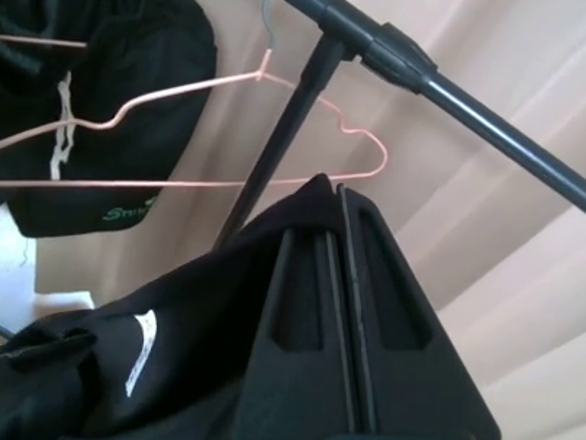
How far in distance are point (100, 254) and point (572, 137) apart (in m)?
1.060

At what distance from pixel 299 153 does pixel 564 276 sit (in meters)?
0.446

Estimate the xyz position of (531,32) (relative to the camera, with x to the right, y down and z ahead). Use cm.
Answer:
(27.8, -21.7, 54.0)

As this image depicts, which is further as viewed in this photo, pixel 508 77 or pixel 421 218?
pixel 421 218

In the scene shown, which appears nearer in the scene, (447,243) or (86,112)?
(86,112)

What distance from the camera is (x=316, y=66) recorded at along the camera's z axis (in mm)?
367

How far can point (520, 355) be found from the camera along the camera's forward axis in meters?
0.849

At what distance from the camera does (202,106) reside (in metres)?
0.684

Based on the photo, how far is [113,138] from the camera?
61.2cm

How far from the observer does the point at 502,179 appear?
2.127 feet

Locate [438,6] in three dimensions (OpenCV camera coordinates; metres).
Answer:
(0.177, -0.258, 0.566)

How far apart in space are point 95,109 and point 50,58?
0.233ft

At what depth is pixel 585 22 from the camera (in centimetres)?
51.0

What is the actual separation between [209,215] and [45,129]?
15.92 inches

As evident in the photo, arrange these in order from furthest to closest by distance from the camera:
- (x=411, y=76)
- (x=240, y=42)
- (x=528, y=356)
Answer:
1. (x=528, y=356)
2. (x=240, y=42)
3. (x=411, y=76)

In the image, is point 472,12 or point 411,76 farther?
point 472,12

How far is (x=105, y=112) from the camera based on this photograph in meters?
0.571

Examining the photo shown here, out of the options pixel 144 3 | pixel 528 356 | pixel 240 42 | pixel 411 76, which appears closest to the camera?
pixel 411 76

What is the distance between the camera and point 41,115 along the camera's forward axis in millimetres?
544

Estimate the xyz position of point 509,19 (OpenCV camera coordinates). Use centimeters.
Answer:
(25.4, -23.4, 54.5)

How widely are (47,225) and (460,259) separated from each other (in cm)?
67.8

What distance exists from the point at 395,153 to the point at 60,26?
452 mm

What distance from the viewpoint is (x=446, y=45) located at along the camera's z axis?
58.8 centimetres
